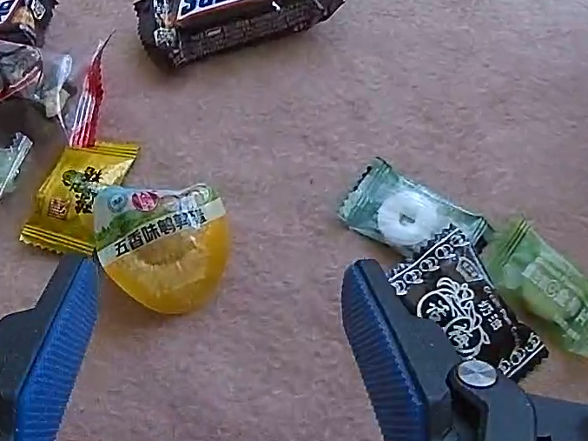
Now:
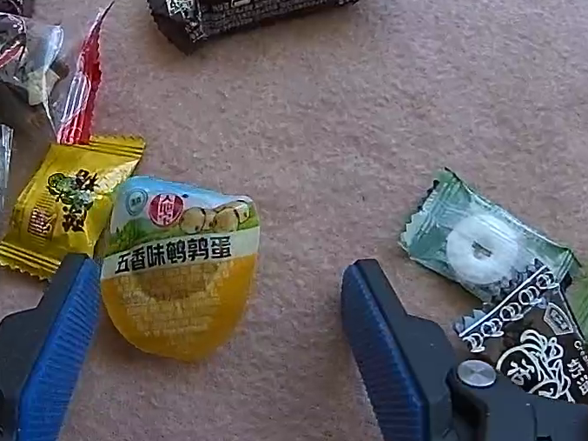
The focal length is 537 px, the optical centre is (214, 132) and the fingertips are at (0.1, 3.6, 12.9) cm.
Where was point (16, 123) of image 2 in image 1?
[35, 132]
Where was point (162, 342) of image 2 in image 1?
[159, 296]
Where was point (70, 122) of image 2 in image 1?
[79, 130]
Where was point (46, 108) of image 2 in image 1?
[60, 119]
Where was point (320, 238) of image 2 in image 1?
[276, 214]
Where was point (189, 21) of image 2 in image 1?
[172, 49]
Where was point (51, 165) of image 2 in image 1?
[65, 163]
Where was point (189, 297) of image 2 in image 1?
[186, 257]
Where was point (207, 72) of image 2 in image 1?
[187, 89]
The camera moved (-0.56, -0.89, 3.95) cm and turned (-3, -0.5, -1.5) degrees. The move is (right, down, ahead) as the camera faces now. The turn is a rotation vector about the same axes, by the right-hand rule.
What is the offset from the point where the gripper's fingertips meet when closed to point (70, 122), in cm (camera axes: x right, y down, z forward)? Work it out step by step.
Match in image 1: (79, 130)
Lens distortion: small
With the camera's turn undone = (79, 130) rotated by (3, 0.5, 1.5) degrees = (84, 98)
Disparity in y = 98 - 122 = -24 px
Pixels from centre = 98 - 132 = -34 px
Depth = (focal length * move down - pixels from centre * move ahead) / disparity = (537 * (-0.89) - (-34) * 3.95) / (-24) = (-477.93 - (-134.3)) / (-24) = -343.63 / (-24) = 14.3 cm
Right of the camera = (x - centre x) * depth / focal length = (70 - 214) * 14.3 / 537 = -3.8 cm
Down from the camera = (y - centre y) * depth / focal length = (122 - 132) * 14.3 / 537 = -0.3 cm
From the fingertips = (right, down, depth) - fingertips = (-3.8, -0.3, 14.3) - (0.1, 3.6, 12.9) = (-3.9, -3.9, 1.4) cm
Between the fingers? no
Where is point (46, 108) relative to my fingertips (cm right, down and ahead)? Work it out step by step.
Match in image 1: (60, 119)
Lens distortion: small
With the camera's turn undone = (60, 119) rotated by (3, 0.5, 1.5) degrees = (65, 87)
Disparity in y = 87 - 108 = -21 px
Pixels from centre = 87 - 132 = -45 px
Depth = (focal length * move down - pixels from centre * move ahead) / disparity = (537 * (-0.89) - (-45) * 3.95) / (-21) = (-477.93 - (-177.75)) / (-21) = -300.18 / (-21) = 14.3 cm
Right of the camera = (x - centre x) * depth / focal length = (46 - 214) * 14.3 / 537 = -4.5 cm
Down from the camera = (y - centre y) * depth / focal length = (108 - 132) * 14.3 / 537 = -0.6 cm
From the fingertips = (right, down, depth) - fingertips = (-4.5, -0.6, 14.3) - (0.1, 3.6, 12.9) = (-4.6, -4.2, 1.4) cm
Between the fingers? no
